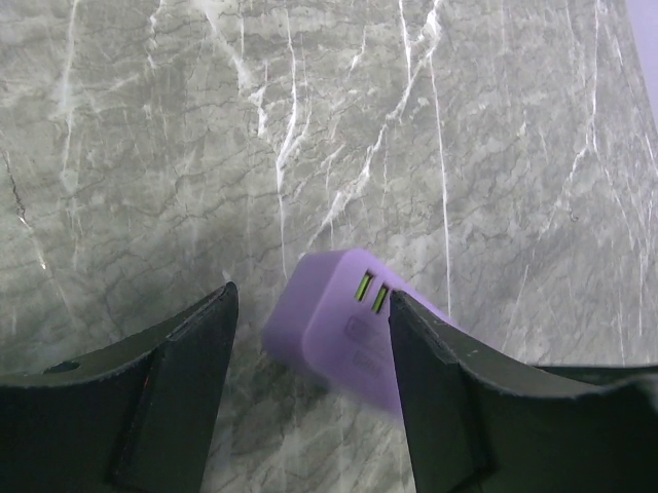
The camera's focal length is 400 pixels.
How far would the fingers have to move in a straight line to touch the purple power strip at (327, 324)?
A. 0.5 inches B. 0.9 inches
A. 0.5 inches
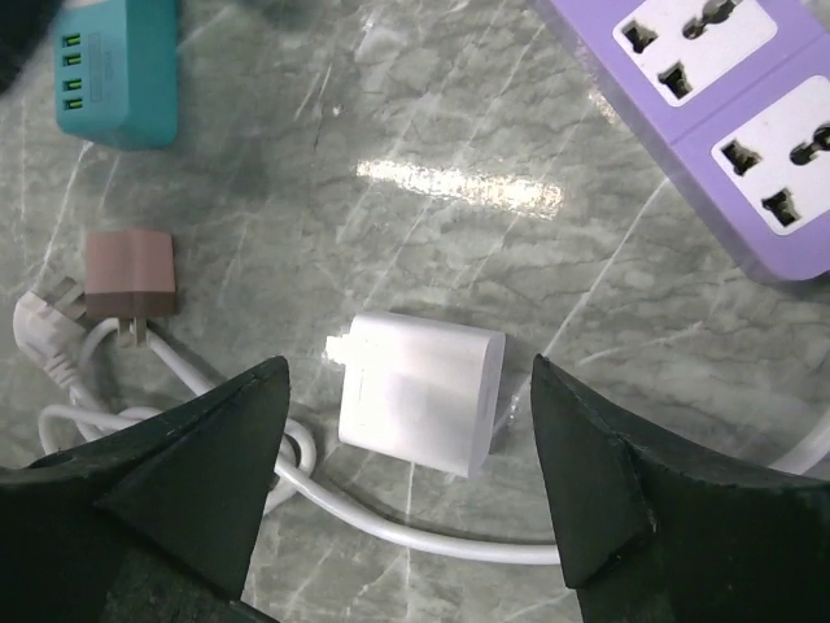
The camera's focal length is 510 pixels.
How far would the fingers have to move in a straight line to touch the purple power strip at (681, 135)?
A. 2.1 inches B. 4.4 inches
B. 4.4 inches
